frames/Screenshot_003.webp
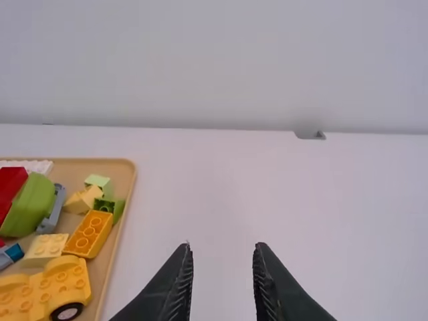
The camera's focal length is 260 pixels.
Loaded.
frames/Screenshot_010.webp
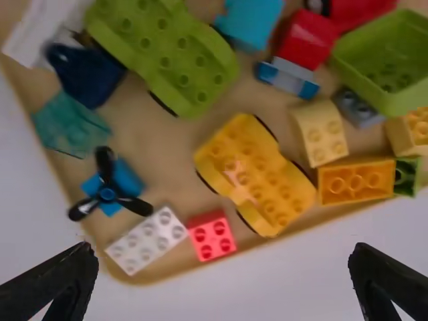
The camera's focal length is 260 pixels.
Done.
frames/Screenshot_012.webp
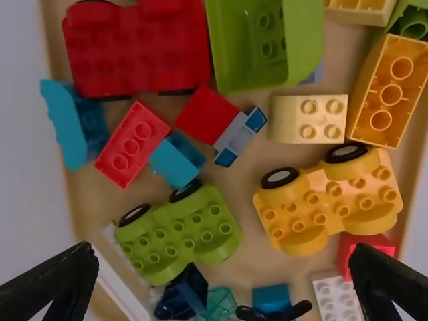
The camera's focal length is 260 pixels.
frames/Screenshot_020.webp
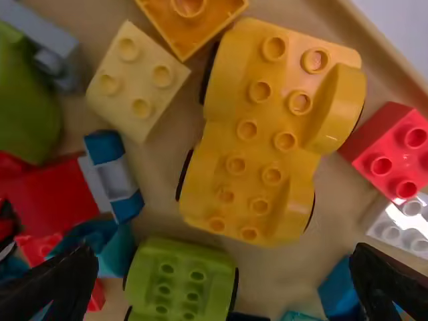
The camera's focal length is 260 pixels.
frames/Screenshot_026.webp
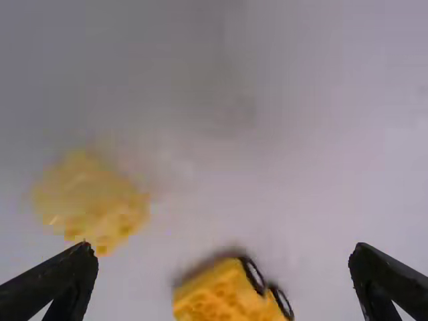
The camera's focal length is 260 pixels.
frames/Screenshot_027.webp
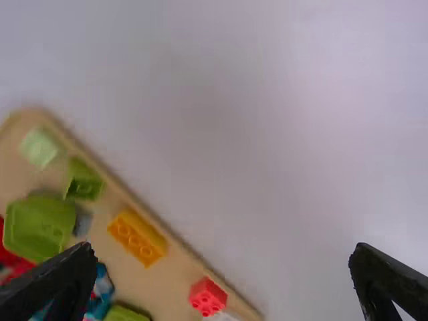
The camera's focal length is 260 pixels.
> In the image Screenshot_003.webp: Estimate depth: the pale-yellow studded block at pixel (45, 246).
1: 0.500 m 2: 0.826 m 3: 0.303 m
3: 0.303 m
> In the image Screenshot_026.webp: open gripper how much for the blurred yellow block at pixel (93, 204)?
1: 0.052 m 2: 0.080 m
1: 0.052 m
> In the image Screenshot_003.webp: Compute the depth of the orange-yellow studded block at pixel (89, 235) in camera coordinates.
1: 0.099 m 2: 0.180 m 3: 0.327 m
3: 0.327 m
